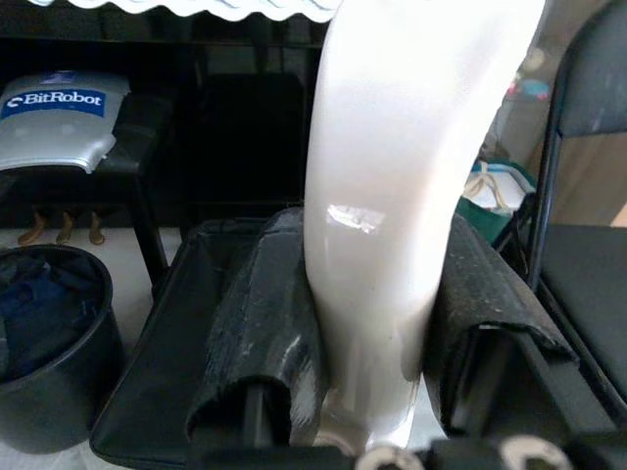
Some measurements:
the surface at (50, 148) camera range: 22.1 inches.
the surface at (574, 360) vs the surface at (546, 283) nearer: The surface at (574, 360).
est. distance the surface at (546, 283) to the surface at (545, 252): 2.4 inches.
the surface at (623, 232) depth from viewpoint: 26.3 inches.
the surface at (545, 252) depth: 24.4 inches.
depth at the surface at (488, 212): 35.0 inches.
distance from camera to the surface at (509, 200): 36.1 inches.
